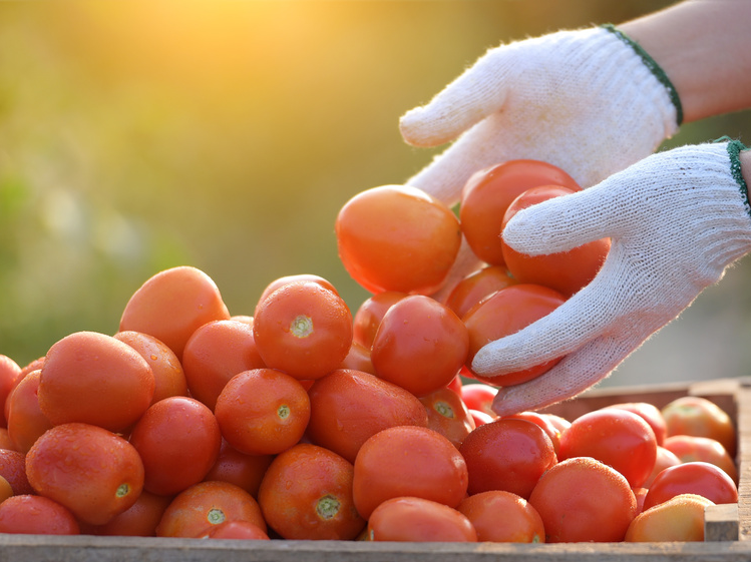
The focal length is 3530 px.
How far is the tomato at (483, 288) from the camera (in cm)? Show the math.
Endpoints: (448, 307), (506, 268)
True span ≈ 3.8 cm
Apparent span = √((506 - 448)² + (307 - 268)²) = 70 px
Depth = focal length · true span / apparent span = 3530 · 3.8 / 70 = 191.6 cm
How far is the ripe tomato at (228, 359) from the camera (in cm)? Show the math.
Endpoints: (186, 381), (252, 327)
True span ≈ 4.5 cm
Apparent span = √((252 - 186)² + (381 - 327)²) = 85 px
Depth = focal length · true span / apparent span = 3530 · 4.5 / 85 = 186.9 cm
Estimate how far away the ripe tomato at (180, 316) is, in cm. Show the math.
Endpoints: (121, 330), (201, 270)
True span ≈ 5.3 cm
Apparent span = √((201 - 121)² + (330 - 270)²) = 100 px
Depth = focal length · true span / apparent span = 3530 · 5.3 / 100 = 187.1 cm
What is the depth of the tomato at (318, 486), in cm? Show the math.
Endpoints: (258, 492), (352, 492)
True span ≈ 4.8 cm
Apparent span = 352 - 258 = 94 px
Depth = focal length · true span / apparent span = 3530 · 4.8 / 94 = 180.3 cm
